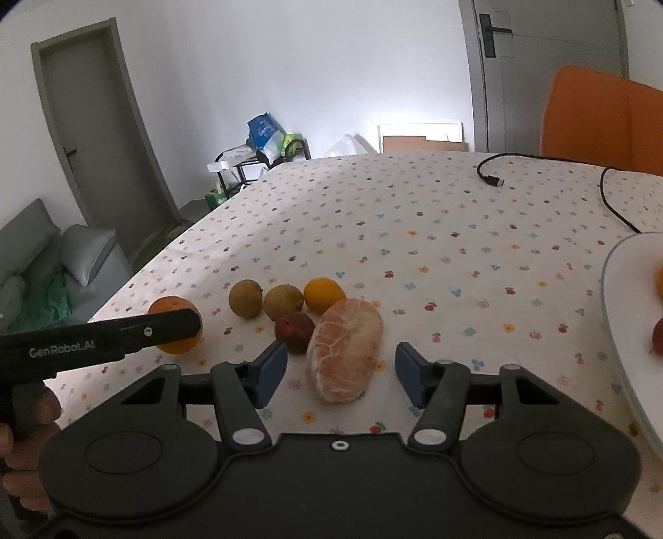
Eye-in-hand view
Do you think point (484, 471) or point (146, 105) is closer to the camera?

point (484, 471)

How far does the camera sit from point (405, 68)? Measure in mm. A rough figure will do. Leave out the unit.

1280

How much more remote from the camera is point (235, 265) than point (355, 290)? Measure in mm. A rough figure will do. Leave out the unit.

60

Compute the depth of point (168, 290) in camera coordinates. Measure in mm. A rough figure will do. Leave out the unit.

270

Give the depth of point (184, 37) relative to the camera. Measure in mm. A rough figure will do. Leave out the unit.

1482

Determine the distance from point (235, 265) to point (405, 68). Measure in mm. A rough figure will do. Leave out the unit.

1497

